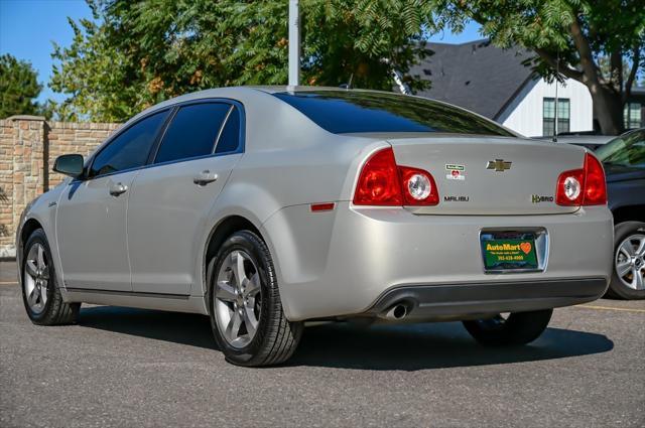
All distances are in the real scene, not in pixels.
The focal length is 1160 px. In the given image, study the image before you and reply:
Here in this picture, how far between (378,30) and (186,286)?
12.5 meters

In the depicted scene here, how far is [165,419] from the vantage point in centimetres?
495

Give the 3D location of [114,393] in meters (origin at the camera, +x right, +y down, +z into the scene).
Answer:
(-0.99, 0.86, 5.54)

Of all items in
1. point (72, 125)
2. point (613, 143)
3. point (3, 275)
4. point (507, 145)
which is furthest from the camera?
point (72, 125)

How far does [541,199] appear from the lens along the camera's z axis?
610cm

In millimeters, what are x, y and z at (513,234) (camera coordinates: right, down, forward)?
(978, 103, 5941)

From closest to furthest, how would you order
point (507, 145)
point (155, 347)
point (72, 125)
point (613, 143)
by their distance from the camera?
point (507, 145)
point (155, 347)
point (613, 143)
point (72, 125)

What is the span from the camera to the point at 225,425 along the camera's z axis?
190 inches

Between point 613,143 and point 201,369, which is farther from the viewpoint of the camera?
point 613,143

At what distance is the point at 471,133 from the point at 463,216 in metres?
0.76

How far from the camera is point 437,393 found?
5551mm

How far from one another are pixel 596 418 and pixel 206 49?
766 inches

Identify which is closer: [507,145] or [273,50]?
[507,145]

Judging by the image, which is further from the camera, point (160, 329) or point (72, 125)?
point (72, 125)

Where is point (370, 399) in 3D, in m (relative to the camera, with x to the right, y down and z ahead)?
(0.22, 0.86, 5.38)

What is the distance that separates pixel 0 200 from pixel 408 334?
15.1 metres

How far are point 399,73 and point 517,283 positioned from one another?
709 inches

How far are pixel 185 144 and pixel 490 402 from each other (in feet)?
8.95

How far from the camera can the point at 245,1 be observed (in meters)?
23.7

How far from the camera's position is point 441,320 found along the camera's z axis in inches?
234

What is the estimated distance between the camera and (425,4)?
17922 mm

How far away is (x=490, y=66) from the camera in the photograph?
189 ft

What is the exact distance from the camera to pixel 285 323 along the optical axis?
239 inches
